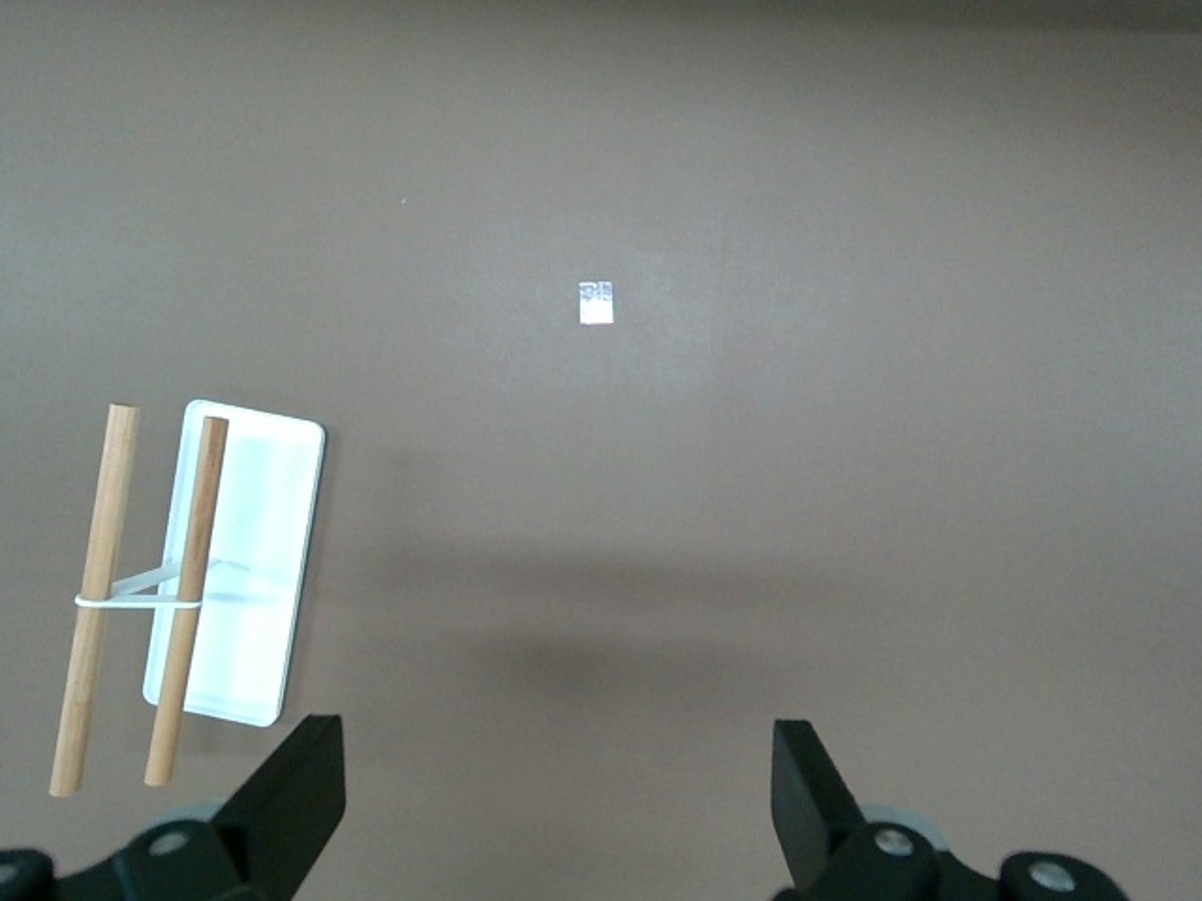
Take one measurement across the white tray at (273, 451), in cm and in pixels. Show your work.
Actual span ≈ 23.6 cm
Opposite edges: (209, 714), (257, 412)
Span in the image = √((257 - 209)² + (714 - 412)²) = 306 px
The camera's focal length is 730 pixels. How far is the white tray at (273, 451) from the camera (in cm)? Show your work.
Depth = focal length × actual span / span in the image = 730 × 23.6 / 306 = 56.3 cm
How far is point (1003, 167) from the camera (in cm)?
52.6
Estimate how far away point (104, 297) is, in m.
0.548
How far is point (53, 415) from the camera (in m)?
0.553
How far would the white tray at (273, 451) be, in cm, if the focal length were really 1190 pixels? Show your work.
Depth = focal length × actual span / span in the image = 1190 × 23.6 / 306 = 91.8 cm
